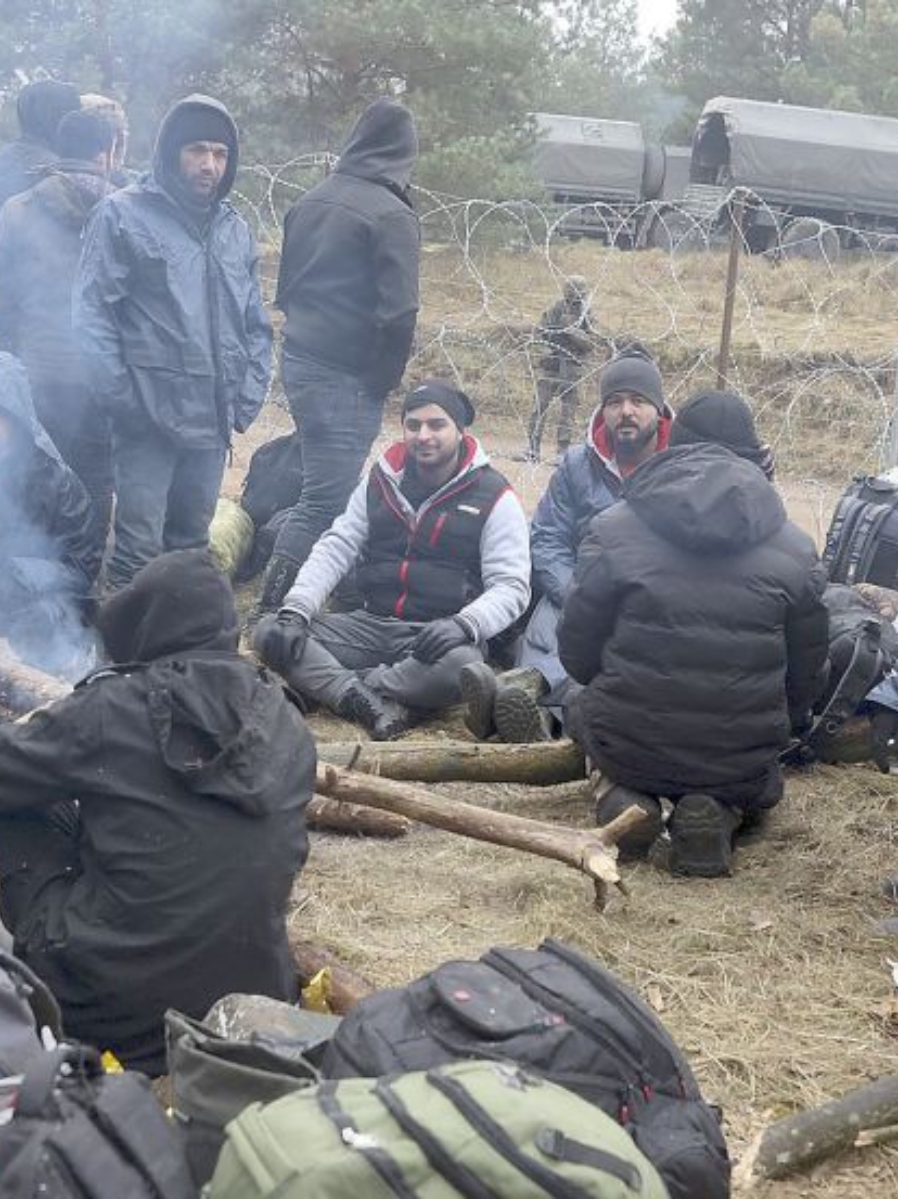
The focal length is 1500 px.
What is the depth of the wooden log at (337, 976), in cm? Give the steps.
Endpoints: (299, 989), (374, 989)
Actual span ≈ 20.3 cm
Apparent span = 374 - 299 = 75 px
Distance from the camera = focal length · actual span / apparent span = 1500 · 20.3 / 75 = 406.0 cm
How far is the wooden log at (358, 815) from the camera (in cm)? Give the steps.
Endpoints: (306, 810), (408, 833)
Actual span ≈ 37.4 cm
Apparent span = √((408 - 306)² + (833 - 810)²) = 105 px
Distance from the camera = focal length · actual span / apparent span = 1500 · 37.4 / 105 = 534.3 cm
